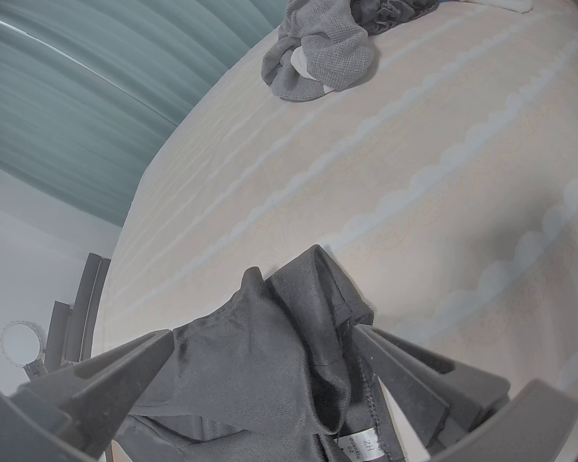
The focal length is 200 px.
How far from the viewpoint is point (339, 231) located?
0.147 meters

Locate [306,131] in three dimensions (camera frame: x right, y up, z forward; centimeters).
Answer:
(2.3, 11.4, 21.5)

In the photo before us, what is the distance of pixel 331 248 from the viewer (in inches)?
5.75

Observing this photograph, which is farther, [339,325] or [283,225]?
[283,225]

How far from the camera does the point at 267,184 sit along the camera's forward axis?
0.217 m

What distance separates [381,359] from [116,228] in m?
2.875

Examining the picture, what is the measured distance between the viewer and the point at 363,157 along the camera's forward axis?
0.159 meters

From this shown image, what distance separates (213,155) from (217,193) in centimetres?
12.9

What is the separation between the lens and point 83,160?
114.9 cm

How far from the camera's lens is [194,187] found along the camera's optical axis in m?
0.349

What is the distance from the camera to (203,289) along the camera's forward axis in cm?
21.1

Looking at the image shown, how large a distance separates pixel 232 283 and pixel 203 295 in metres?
0.050

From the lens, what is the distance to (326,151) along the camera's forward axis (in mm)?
185

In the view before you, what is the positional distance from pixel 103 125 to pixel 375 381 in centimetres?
198.9

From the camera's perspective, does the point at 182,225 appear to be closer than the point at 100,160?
Yes

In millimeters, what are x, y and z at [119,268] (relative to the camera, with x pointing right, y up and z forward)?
(-615, -138, 553)

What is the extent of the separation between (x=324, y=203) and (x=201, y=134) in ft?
1.666

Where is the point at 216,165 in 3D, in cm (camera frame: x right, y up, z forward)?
(-12.5, 11.8, 32.4)

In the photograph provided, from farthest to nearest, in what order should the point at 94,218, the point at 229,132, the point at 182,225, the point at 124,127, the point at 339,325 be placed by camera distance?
the point at 94,218, the point at 124,127, the point at 229,132, the point at 182,225, the point at 339,325

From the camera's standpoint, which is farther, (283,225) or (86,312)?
(86,312)

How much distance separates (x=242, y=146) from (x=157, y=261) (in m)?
0.271

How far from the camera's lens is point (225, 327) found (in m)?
0.163

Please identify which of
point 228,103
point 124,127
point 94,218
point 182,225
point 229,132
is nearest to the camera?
point 182,225
